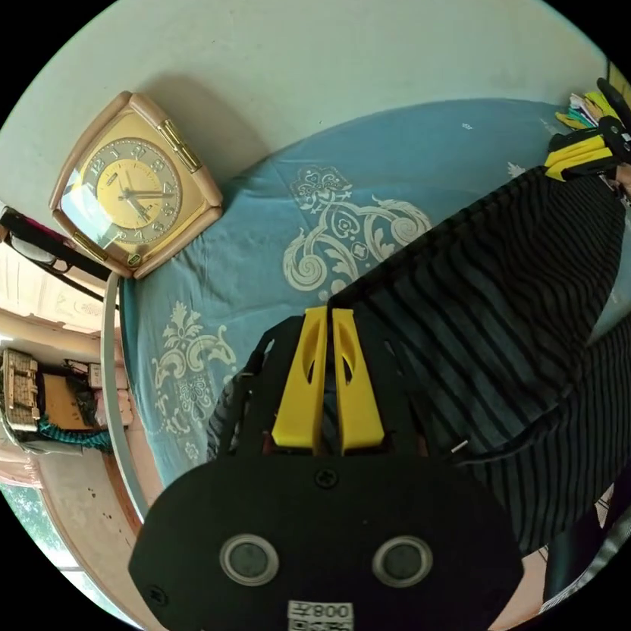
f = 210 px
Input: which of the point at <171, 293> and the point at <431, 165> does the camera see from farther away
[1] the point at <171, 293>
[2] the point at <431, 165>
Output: [1]
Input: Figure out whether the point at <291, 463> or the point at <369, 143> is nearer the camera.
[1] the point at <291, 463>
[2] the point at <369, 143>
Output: [1]
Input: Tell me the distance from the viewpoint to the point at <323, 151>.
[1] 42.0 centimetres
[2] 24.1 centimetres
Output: [1]
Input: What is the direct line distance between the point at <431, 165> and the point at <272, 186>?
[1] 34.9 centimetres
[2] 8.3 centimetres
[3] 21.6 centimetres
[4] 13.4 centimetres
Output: [1]
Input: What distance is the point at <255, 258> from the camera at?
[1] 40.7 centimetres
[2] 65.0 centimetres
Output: [1]
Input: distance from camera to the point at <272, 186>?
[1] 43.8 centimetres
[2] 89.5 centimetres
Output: [1]
